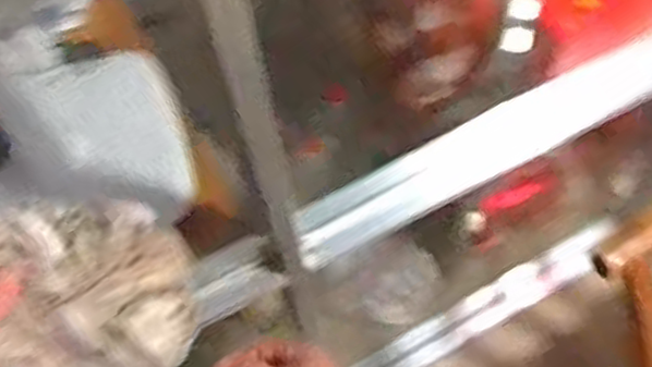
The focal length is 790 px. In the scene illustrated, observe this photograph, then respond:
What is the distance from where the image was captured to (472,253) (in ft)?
4.732

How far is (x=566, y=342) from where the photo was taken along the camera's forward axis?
4.659ft

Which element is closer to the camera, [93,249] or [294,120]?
[93,249]

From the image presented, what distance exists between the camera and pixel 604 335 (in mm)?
1393

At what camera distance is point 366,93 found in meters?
1.471

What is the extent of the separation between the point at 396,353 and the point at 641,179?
1.899 ft

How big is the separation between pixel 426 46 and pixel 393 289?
0.449 metres

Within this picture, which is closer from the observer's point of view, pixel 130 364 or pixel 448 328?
pixel 130 364

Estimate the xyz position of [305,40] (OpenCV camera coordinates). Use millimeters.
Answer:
(-36, -266, 1487)

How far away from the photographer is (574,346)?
1.410m

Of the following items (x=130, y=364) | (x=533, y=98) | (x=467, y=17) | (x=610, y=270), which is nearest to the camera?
(x=130, y=364)

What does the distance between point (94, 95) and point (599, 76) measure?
59.6cm

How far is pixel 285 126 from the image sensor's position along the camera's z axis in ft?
4.913

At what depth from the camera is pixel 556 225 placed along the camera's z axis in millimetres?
1531

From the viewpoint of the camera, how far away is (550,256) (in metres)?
1.512

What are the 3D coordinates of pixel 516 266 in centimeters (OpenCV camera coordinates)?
(37.4, 16.3, 152.4)

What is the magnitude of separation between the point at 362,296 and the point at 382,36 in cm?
47.8

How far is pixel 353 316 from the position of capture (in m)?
1.444

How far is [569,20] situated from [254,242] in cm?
82.3

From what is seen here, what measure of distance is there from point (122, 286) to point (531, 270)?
1.131 metres

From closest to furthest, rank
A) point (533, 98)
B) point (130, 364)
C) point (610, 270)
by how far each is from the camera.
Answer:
point (130, 364)
point (610, 270)
point (533, 98)

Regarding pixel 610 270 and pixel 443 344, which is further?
pixel 443 344

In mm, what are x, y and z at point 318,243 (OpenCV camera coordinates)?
(-7, 65, 857)
